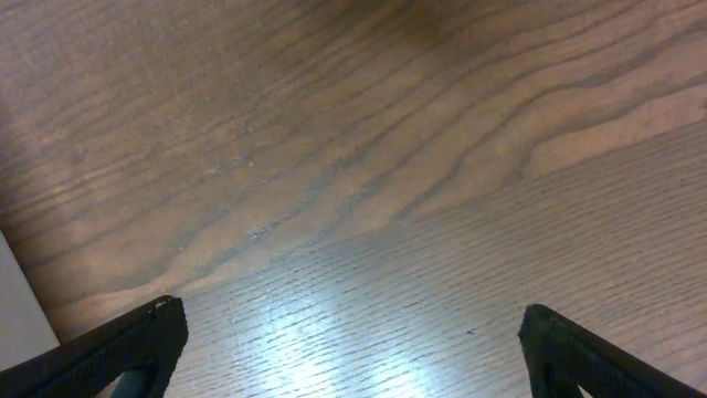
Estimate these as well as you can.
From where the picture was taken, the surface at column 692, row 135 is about 20cm away.
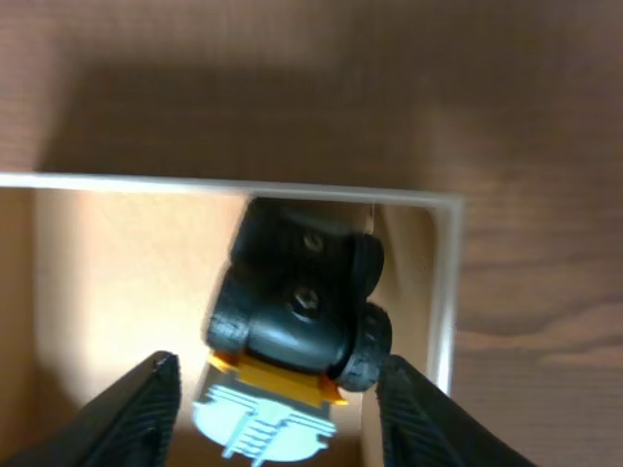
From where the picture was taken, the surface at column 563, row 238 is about 23cm away.
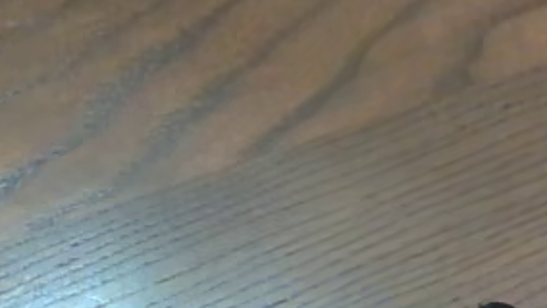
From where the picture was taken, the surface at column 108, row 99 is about 21cm away.
